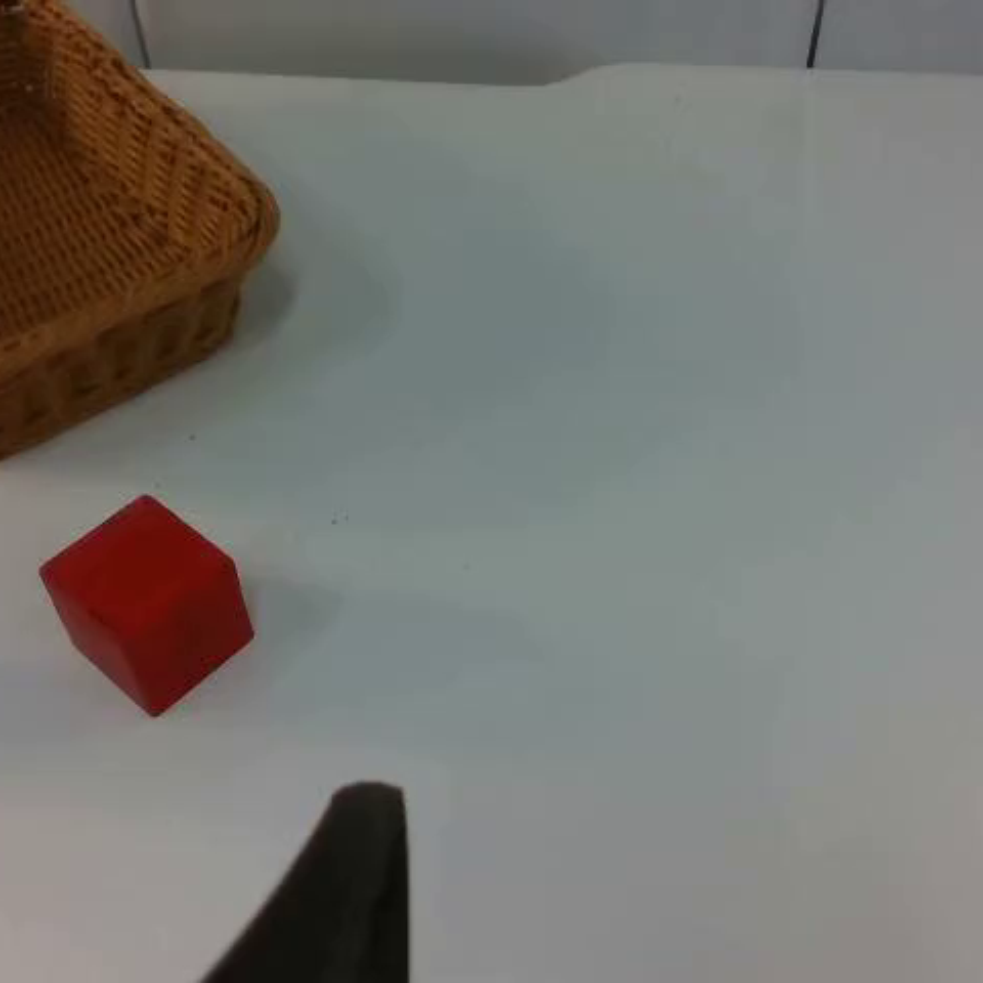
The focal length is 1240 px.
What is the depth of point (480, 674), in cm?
46.2
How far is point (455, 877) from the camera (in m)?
0.411
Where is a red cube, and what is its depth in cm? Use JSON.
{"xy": [146, 594], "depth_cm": 42.8}
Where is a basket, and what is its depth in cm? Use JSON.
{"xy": [37, 240], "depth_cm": 62.4}
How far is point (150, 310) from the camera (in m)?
0.511
